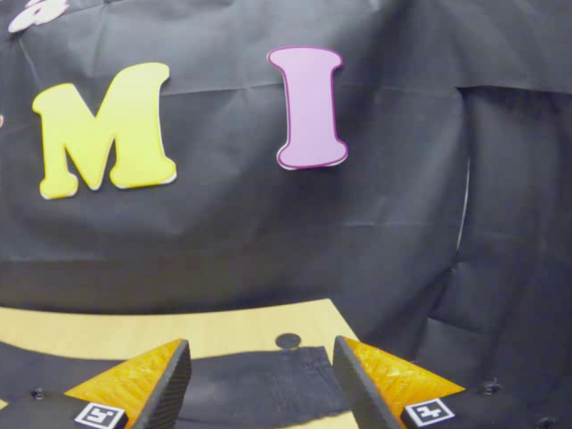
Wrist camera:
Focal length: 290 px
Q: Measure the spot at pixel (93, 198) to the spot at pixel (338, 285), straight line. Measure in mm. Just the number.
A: 640
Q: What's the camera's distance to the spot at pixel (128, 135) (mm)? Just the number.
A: 506
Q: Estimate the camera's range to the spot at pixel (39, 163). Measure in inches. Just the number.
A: 18.2
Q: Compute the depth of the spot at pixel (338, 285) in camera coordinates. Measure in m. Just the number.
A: 0.712
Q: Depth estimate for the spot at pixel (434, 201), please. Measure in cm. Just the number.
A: 67.6
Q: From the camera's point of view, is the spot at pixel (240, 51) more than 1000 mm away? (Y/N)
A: N
